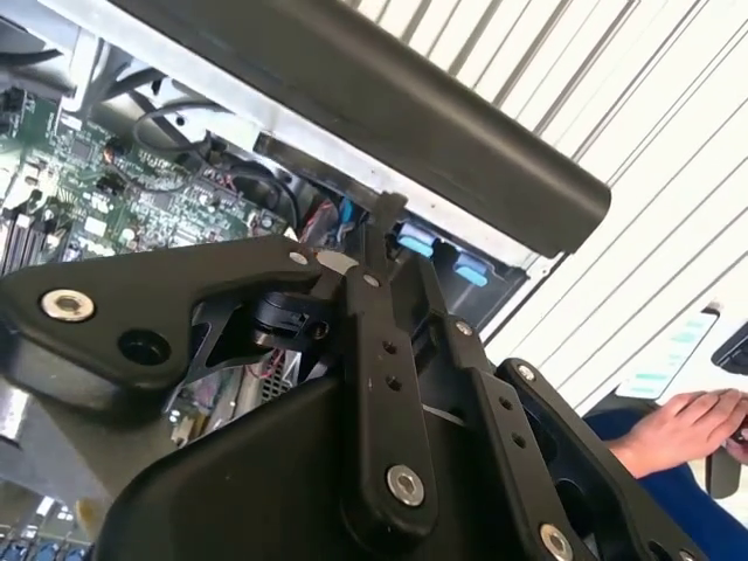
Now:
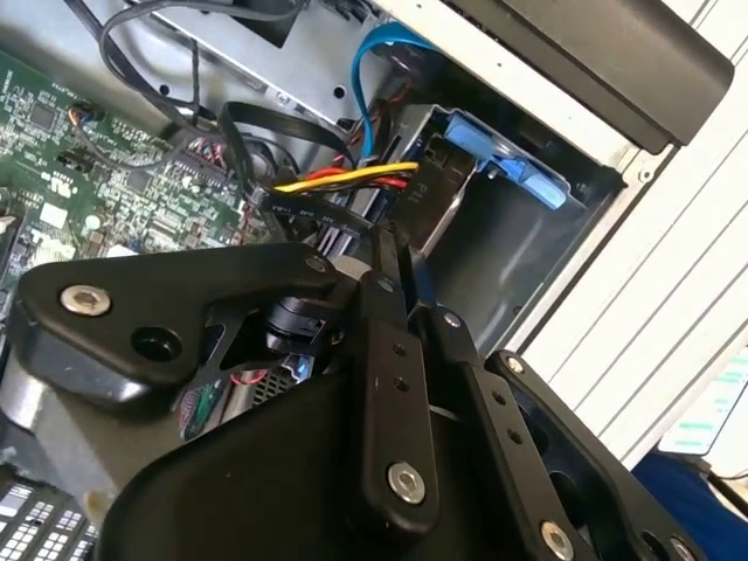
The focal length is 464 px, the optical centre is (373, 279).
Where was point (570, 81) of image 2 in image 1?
[485, 214]
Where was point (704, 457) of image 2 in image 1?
[656, 400]
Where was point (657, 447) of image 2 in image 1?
[614, 392]
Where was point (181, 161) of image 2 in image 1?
[198, 185]
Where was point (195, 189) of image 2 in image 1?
[211, 208]
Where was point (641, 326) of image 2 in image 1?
[593, 309]
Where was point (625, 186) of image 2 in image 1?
[529, 278]
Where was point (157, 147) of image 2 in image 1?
[177, 173]
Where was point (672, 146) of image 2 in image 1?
[563, 253]
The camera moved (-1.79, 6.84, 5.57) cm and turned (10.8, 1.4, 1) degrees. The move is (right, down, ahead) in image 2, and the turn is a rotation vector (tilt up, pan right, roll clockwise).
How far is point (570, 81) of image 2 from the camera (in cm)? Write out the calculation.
Same point in image 1: (485, 214)
Lens distortion: small
With the camera's turn undone = (485, 214) rotated by (-10.8, -1.4, -1) degrees = (472, 300)
Disparity in y = 300 - 81 = 219 px
Pixels from centre = 300 - 279 = 21 px
Depth = (focal length · move down - pixels from centre · move ahead) / disparity = (464 · 6.84 - 21 · 5.57) / 219 = (3173.76 - 116.97) / 219 = 3056.79 / 219 = 14.0 cm
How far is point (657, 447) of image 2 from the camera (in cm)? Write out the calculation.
Same point in image 1: (614, 392)
Lens distortion: small
With the camera's turn undone = (614, 392) rotated by (-10.8, -1.4, -1) degrees = (618, 484)
Disparity in x = 618 - 657 = -39 px
Pixels from centre = 618 - 373 = 245 px
Depth = (focal length · move right - pixels from centre · move ahead) / disparity = (464 · (-1.79) - 245 · 5.57) / (-39) = (-830.56 - 1364.65) / (-39) = -2195.21 / (-39) = 56.3 cm
